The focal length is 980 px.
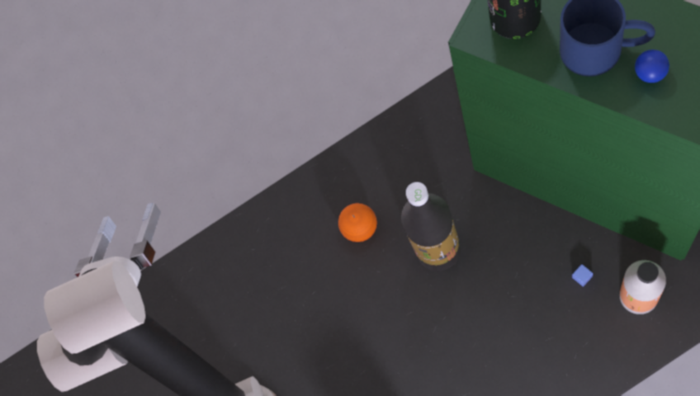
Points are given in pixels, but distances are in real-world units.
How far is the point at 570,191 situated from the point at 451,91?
32.3 centimetres

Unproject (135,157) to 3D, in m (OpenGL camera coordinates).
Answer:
(-0.610, 0.114, -2.786)

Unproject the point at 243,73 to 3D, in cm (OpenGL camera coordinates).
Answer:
(-30.4, 35.9, -280.8)

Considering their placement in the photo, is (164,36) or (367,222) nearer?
(367,222)

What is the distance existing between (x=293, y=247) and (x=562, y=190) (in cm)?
47.7

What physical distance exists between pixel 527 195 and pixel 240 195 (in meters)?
1.179

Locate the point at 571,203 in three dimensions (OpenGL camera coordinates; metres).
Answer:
(0.363, -0.009, -1.605)

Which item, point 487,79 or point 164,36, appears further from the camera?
point 164,36

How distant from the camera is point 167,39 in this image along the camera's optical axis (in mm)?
2894

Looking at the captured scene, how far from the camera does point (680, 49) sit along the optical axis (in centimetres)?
121.1

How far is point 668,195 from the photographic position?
53.71 inches

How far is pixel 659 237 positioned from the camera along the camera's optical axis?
153.8 cm

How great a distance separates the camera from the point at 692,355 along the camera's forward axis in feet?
7.640

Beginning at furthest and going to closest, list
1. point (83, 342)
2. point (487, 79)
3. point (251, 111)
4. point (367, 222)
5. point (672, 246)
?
point (251, 111)
point (367, 222)
point (672, 246)
point (487, 79)
point (83, 342)

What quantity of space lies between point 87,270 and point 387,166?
60.5cm

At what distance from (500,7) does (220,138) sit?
166.0 cm

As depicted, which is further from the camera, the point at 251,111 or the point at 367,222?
the point at 251,111

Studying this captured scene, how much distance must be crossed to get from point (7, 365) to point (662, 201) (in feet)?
3.798

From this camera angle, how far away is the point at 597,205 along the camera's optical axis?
60.98 inches

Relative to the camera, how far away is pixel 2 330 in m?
2.690

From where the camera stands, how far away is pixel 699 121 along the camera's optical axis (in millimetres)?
1177

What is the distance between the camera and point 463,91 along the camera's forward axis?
54.98 inches

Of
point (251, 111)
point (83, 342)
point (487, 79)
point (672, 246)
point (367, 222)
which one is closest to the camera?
point (83, 342)
